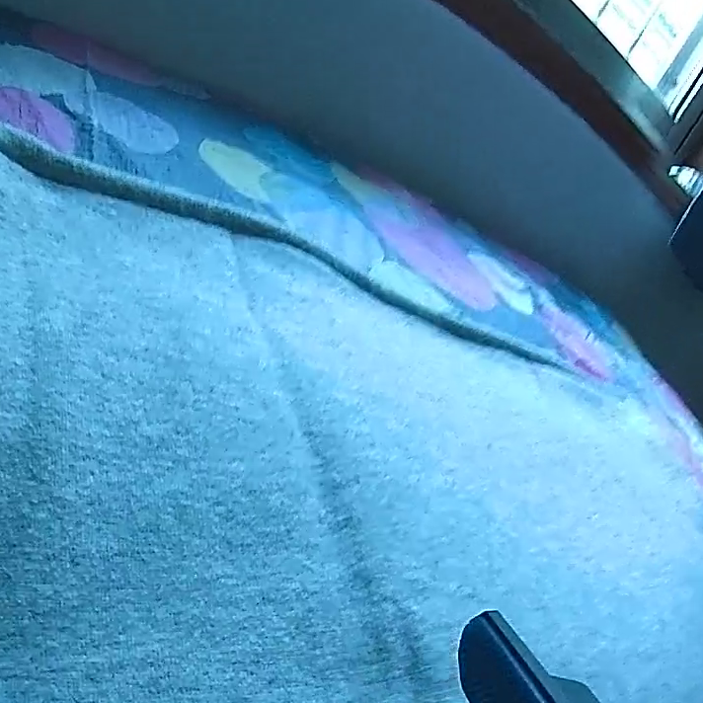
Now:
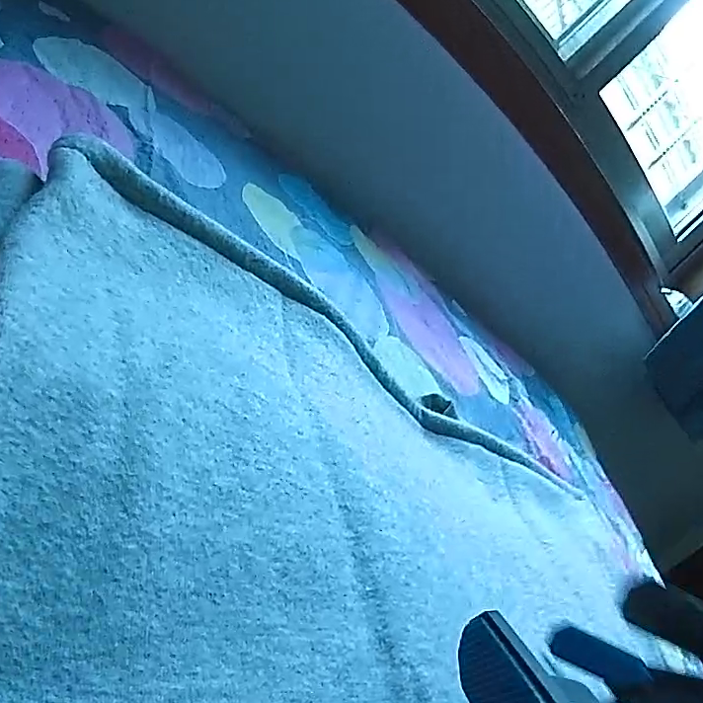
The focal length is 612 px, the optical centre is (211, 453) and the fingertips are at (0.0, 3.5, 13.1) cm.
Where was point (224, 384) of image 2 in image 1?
[157, 330]
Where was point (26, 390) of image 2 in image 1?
out of view
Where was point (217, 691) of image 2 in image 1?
[142, 660]
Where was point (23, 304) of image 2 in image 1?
out of view
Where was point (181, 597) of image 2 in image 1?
[102, 561]
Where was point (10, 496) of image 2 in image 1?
out of view
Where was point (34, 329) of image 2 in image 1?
out of view
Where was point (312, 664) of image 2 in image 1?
[262, 617]
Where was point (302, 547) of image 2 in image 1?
[252, 485]
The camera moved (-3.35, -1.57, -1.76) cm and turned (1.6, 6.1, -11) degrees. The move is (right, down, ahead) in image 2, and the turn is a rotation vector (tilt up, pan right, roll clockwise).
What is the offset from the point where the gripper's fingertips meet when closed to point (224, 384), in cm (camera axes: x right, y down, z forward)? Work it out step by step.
In image 1: (157, 330)
Lens distortion: small
With the camera's turn undone = (157, 330) rotated by (-1.6, -6.1, 11) degrees = (115, 332)
Parallax in x = 115 − 224 = -109 px
Pixels from centre = 115 − 211 = -96 px
Depth = (focal length × move right − pixels from centre × move ahead) / parallax = (612 × (-3.35) − (-96) × (-1.76)) / (-109) = (-2050.2 − 168.96) / (-109) = -2219.16 / (-109) = 20.4 cm
Right of the camera = (x − centre x) × depth / focal length = (224 − 211) × 20.4 / 612 = 0.4 cm
Down from the camera = (y − centre y) × depth / focal length = (384 − 453) × 20.4 / 612 = -2.3 cm
Offset = (right, down, depth) − fingertips = (0.4, -2.3, 20.4) − (0.0, 3.5, 13.1) = (0.4, -5.8, 7.3) cm
Between the fingers? no
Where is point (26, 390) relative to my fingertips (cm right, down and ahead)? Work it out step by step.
In image 1: out of view, so can't triangulate
Estimated depth ≈ 14.2 cm
Right of the camera ≈ -4.5 cm
Down from the camera ≈ -1.5 cm
Offset = (right, down, depth) − fingertips = (-4.5, -1.5, 14.2) − (0.0, 3.5, 13.1) = (-4.5, -5.0, 1.1) cm
Between the fingers? no
